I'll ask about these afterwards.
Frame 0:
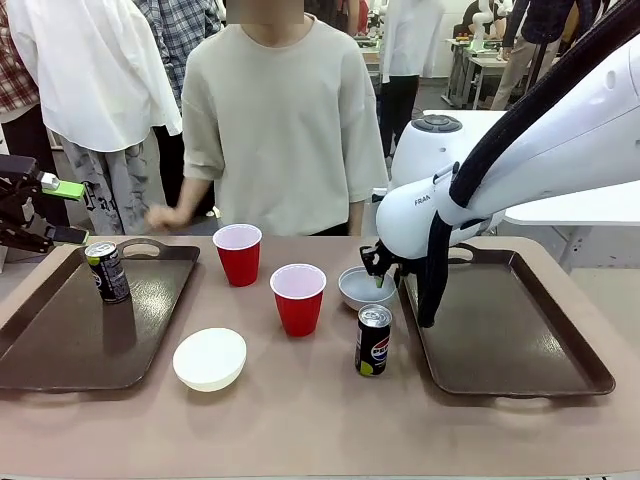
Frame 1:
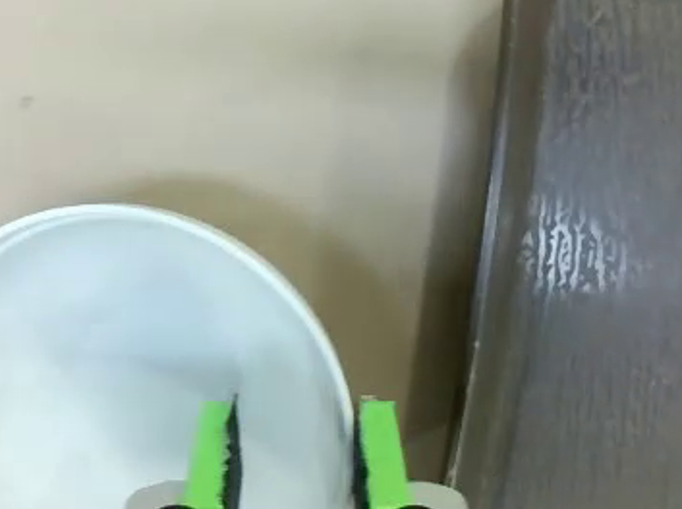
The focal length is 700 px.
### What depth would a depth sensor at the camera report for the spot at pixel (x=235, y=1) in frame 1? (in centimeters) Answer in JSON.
{"result_cm": 18.2}

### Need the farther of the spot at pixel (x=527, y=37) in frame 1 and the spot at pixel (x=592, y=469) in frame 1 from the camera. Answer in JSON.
{"result": "spot at pixel (x=592, y=469) in frame 1"}

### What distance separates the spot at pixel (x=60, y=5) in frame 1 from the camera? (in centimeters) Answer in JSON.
{"result_cm": 18.2}

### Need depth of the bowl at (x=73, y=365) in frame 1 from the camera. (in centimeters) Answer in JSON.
{"result_cm": 17.6}

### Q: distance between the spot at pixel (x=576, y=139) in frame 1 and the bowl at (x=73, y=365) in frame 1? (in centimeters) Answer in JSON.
{"result_cm": 15.0}

